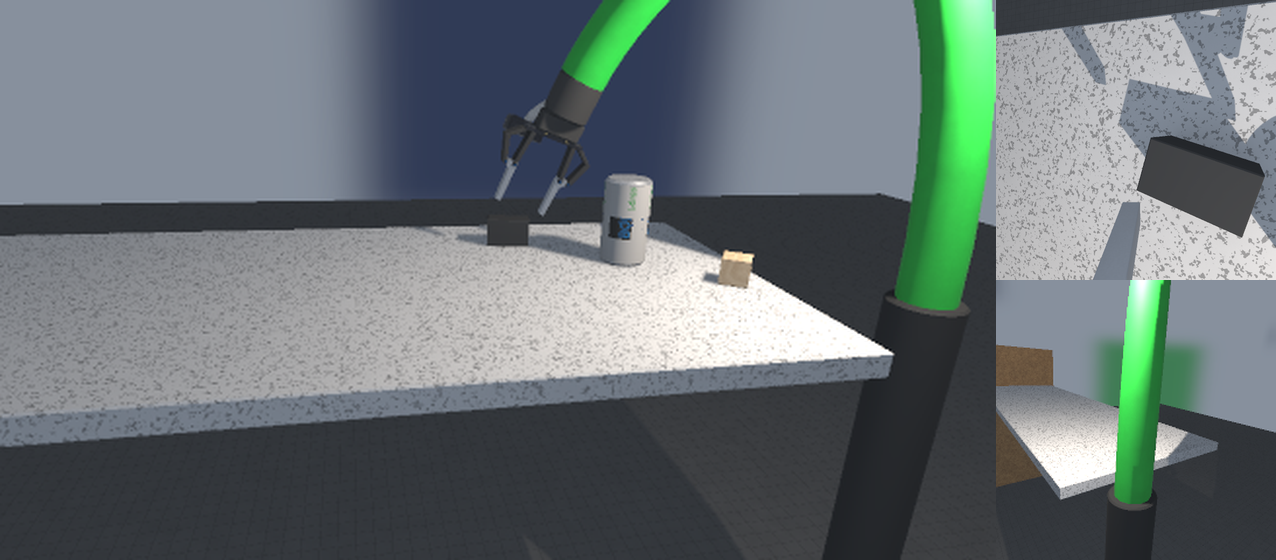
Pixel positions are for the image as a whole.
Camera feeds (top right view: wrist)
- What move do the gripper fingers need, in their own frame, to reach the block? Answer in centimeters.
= 0.2 to the left; 0.4 up; 2.4 forward
